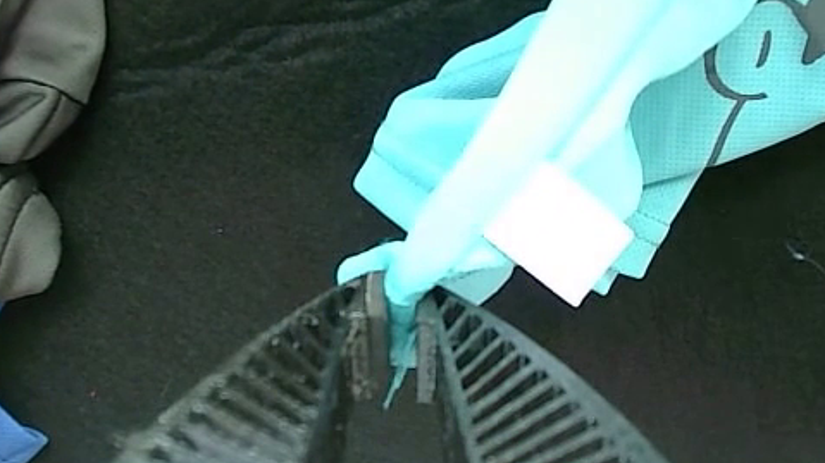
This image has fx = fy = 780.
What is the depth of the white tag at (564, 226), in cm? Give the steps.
Real size: about 1.6 cm
Opposite edges: (528, 271), (589, 195)
Apparent size = sqrt((589 - 528)^2 + (271 - 195)^2) = 97 px
Distance = focal length * real size / apparent size = 780 * 1.6 / 97 = 12.9 cm
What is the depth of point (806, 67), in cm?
17.3
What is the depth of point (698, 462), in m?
0.228
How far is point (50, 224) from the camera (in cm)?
22.2
